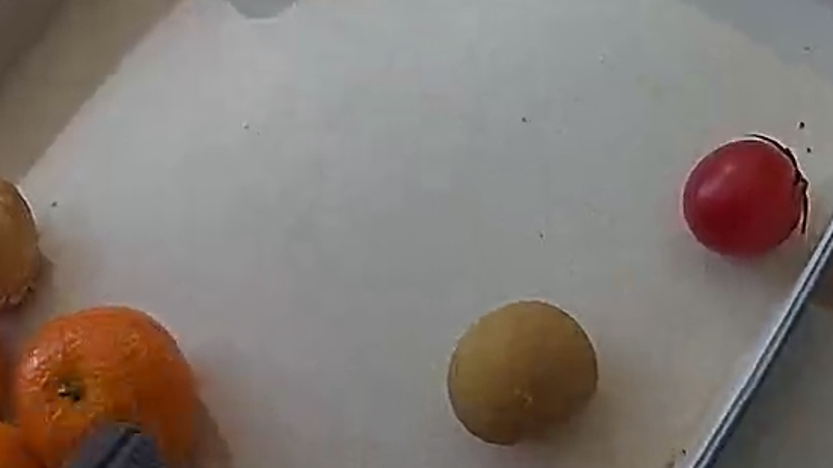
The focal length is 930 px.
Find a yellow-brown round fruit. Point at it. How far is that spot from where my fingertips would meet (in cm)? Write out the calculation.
Where the fingertips would meet: pixel (556, 418), depth ≈ 12.9 cm
Yellow-brown round fruit: pixel (525, 361), depth ≈ 16.6 cm
Ahead = object depth - fingertip depth = 16.6 - 12.9 = 3.7 cm
Right of the fingertips ≈ -0.5 cm
Down from the fingertips ≈ 0.0 cm
Straight-line distance = sqrt(ahead^2 + right^2 + down^2) = sqrt(3.7^2 + (-0.5)^2 + 0.0^2) = 3.7 cm
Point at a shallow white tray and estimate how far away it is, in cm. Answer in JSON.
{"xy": [325, 144], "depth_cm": 20.9}
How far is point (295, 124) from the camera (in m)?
0.212
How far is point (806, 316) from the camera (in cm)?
18.8
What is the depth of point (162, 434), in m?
0.163
